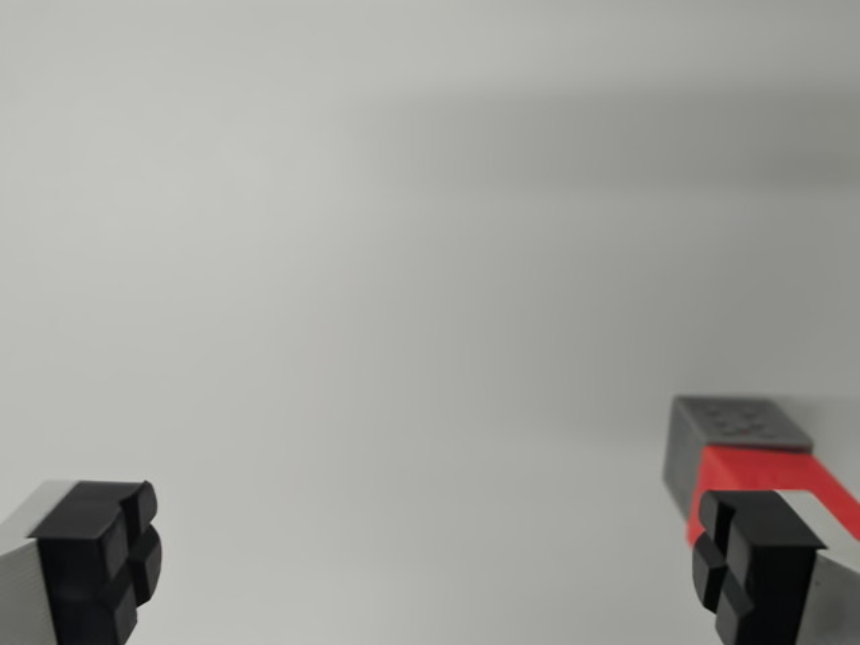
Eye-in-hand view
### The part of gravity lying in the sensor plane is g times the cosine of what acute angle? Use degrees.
73 degrees

